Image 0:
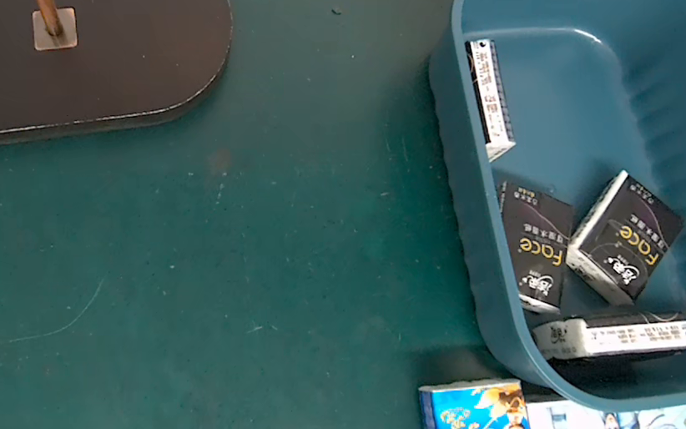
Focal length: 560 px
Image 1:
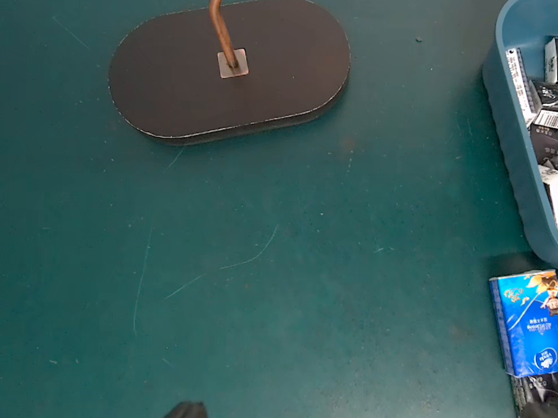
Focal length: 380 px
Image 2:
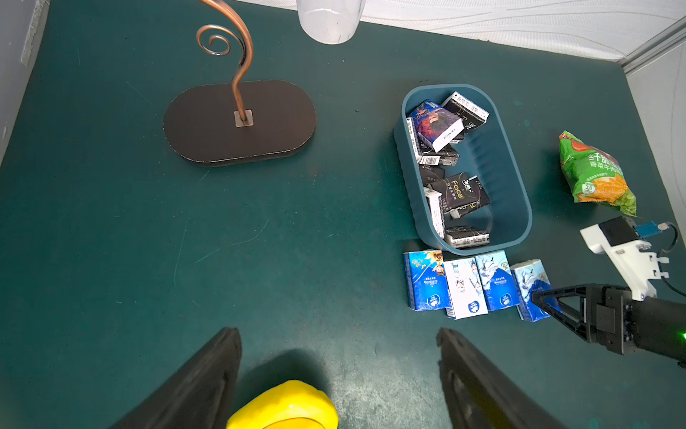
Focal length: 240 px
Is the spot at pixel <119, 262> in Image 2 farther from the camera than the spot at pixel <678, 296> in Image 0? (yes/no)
No
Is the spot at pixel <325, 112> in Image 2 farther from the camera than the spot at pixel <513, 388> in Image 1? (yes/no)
Yes
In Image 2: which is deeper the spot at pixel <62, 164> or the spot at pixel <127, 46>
spot at pixel <127, 46>
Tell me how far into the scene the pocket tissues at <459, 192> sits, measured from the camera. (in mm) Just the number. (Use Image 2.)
345
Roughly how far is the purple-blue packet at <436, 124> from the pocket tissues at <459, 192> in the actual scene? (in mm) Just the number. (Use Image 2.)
96
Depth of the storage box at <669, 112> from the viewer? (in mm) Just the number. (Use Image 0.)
381
